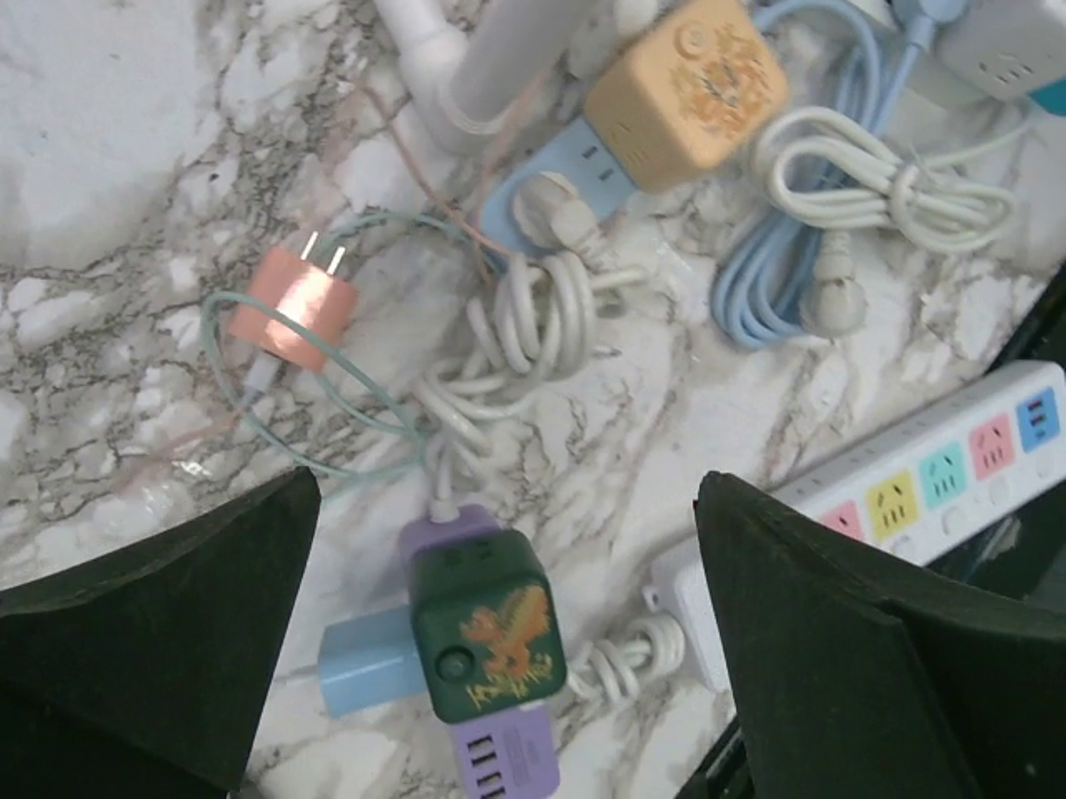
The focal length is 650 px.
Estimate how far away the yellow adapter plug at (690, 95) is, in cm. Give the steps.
Actual size: about 5.6 cm
Edge pixels: (645, 36), (733, 152)
Size in the image = sqrt((733 - 645)^2 + (152 - 36)^2) = 146 px
Distance from the camera = focal length * actual size / size in the image = 650 * 5.6 / 146 = 24.9 cm
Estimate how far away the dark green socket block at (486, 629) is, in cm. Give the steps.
Actual size: about 7.1 cm
Edge pixels: (463, 541), (507, 708)
Size in the image = sqrt((507 - 463)^2 + (708 - 541)^2) = 173 px
Distance from the camera = focal length * actual size / size in the image = 650 * 7.1 / 173 = 26.7 cm
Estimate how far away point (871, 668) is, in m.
0.074
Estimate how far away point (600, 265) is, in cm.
28.2
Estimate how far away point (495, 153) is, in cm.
32.2
